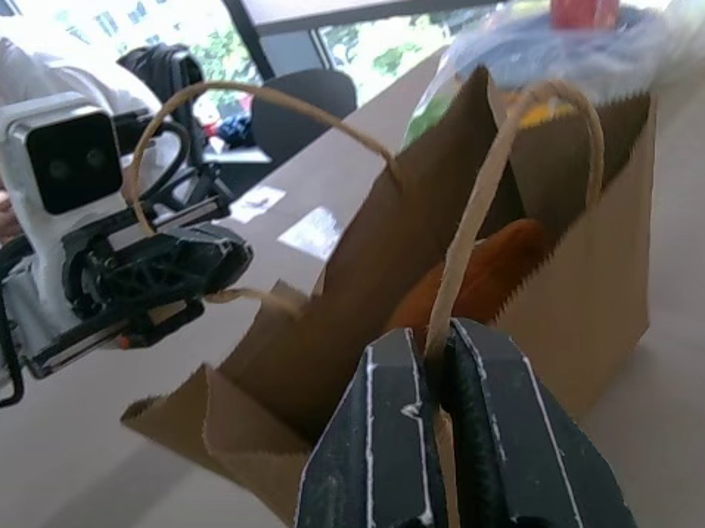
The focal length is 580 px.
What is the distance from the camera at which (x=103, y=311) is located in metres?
0.258

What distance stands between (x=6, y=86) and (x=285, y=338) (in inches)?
39.95

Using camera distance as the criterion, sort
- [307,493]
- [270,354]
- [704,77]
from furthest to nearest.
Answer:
[704,77]
[270,354]
[307,493]

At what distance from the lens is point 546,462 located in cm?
6.2

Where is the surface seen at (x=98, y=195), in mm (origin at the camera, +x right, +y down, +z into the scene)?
(-112, -30, 261)

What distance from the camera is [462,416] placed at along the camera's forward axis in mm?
73

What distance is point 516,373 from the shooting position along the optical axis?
0.246 ft

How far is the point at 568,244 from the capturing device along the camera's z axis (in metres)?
0.200

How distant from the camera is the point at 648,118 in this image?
21.3cm

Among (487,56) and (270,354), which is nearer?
(270,354)

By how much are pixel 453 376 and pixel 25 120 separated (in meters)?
0.245

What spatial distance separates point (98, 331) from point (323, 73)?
0.972 metres

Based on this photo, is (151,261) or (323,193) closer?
(151,261)

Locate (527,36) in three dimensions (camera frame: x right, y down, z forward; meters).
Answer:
(0.157, -0.205, 0.522)

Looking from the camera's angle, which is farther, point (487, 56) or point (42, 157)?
point (487, 56)

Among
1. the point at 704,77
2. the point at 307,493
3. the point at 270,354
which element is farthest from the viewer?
the point at 704,77

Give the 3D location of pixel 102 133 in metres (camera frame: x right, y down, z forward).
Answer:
(-0.112, -0.059, 0.266)

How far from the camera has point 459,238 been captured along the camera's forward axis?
101 mm

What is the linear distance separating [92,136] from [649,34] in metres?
0.429

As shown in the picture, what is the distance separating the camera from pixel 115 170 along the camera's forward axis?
0.261 m

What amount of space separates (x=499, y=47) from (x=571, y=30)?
0.209ft

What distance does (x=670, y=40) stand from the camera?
464 millimetres

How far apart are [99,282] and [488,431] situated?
224mm
